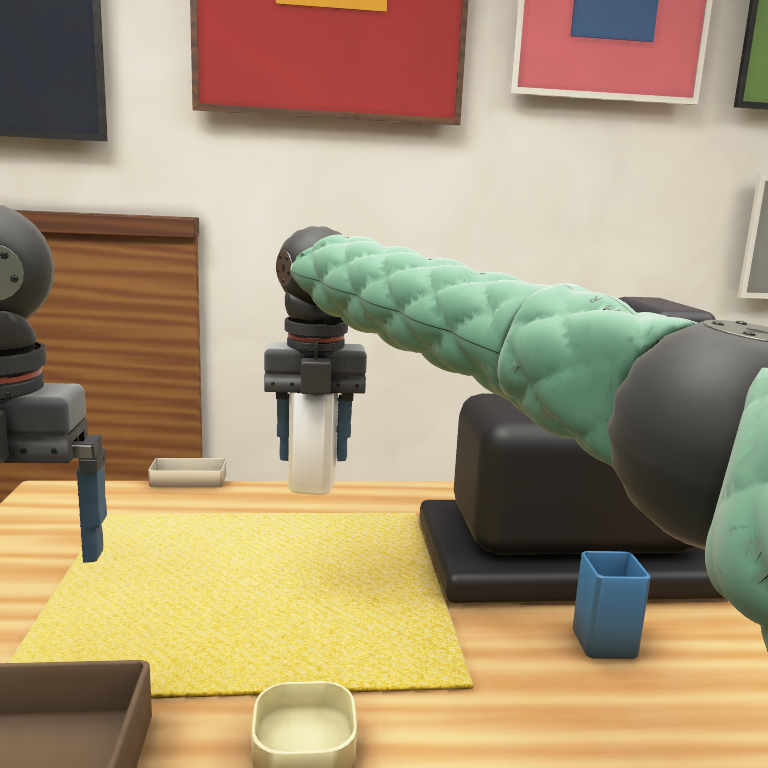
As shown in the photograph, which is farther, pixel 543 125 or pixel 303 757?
pixel 543 125

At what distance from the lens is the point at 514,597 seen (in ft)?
2.850

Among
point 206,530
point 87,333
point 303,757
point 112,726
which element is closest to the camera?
point 303,757

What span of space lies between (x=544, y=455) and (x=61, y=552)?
648mm

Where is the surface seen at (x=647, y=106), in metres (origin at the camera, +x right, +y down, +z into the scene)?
(0.853, -0.898, 2.300)

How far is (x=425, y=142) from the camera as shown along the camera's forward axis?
2259mm

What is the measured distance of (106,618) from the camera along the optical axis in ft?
2.626

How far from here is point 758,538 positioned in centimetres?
24.0

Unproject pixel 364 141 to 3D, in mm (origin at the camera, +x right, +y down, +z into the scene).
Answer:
(-61, -764, 2240)

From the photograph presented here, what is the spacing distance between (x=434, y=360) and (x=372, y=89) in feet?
5.827

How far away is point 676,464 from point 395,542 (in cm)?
71.9

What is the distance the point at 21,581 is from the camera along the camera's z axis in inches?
34.59

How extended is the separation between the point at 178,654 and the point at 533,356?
0.524m

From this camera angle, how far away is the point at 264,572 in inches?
35.95

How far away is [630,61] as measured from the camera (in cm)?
218.1

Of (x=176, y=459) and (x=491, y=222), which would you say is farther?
(x=491, y=222)

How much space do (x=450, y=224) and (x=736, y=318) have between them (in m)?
1.085

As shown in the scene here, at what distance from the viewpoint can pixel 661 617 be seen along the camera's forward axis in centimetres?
86.2

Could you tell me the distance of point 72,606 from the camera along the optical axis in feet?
2.692

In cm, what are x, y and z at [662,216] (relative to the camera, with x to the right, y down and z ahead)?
(93.9, -56.5, 239.6)

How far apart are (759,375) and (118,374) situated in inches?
87.18

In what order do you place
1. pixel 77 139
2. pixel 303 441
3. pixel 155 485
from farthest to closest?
pixel 77 139
pixel 155 485
pixel 303 441
